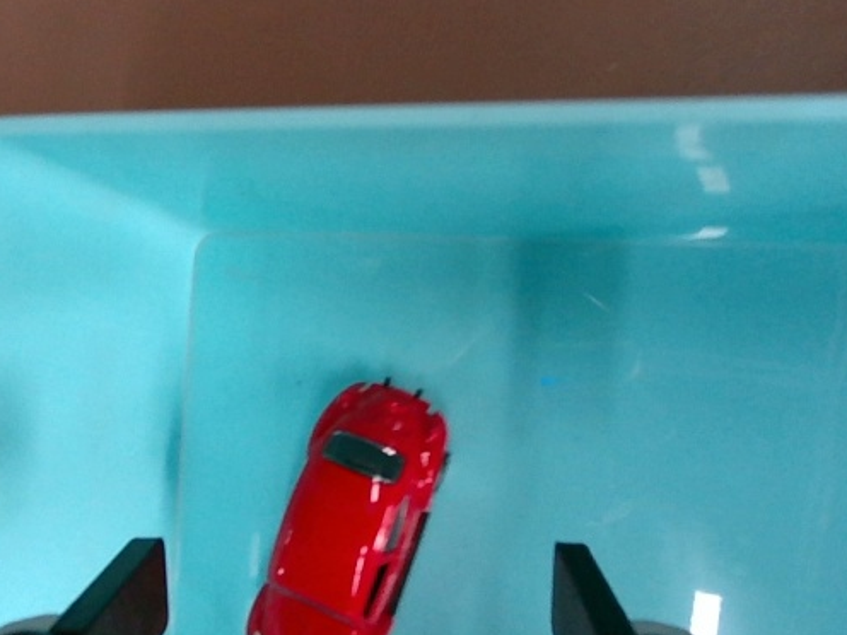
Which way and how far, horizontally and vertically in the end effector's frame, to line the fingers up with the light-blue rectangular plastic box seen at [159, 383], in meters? Left 0.084 m, up 0.024 m.
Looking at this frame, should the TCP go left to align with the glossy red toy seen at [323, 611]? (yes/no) Yes.
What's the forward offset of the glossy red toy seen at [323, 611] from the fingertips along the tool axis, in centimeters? 5.1 cm.
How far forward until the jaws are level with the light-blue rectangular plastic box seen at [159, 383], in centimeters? 9.4 cm.
